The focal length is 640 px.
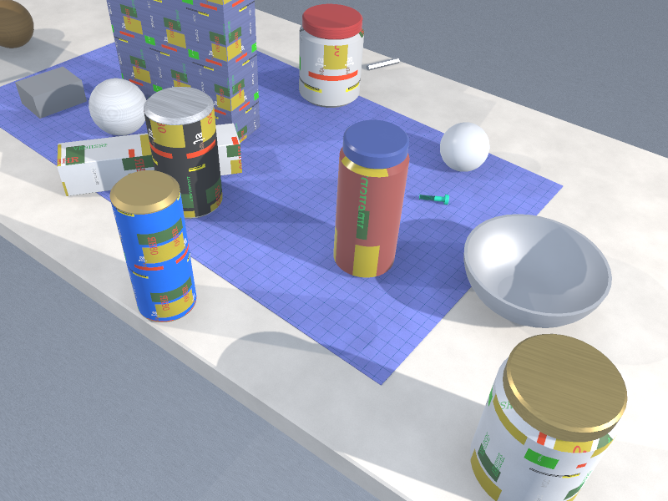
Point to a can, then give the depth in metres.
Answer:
[154, 244], 0.501 metres

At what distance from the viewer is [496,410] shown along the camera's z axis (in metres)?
0.42

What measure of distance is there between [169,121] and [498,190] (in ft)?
1.22

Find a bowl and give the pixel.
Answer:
(535, 270)

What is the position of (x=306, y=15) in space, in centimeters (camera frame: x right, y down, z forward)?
(-3.5, -29.3, 79.2)

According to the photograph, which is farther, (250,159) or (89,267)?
(250,159)

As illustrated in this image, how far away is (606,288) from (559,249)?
0.254 feet

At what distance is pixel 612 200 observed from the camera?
72.7 centimetres

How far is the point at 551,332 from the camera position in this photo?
0.58 meters

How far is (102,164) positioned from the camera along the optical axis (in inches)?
26.54

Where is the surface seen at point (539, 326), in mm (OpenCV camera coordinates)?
(178, 66, 551)

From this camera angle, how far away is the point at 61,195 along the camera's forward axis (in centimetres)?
69.1

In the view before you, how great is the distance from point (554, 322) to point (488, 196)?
221 millimetres

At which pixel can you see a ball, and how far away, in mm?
(464,147), 713 mm

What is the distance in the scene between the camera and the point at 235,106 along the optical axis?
737 millimetres

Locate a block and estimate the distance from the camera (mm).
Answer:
(51, 92), 789 mm

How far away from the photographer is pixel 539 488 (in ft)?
1.38

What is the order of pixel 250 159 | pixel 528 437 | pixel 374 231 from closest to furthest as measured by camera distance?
1. pixel 528 437
2. pixel 374 231
3. pixel 250 159

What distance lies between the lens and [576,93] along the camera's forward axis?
267.1 centimetres

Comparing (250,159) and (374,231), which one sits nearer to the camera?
(374,231)

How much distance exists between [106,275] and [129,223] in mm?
143
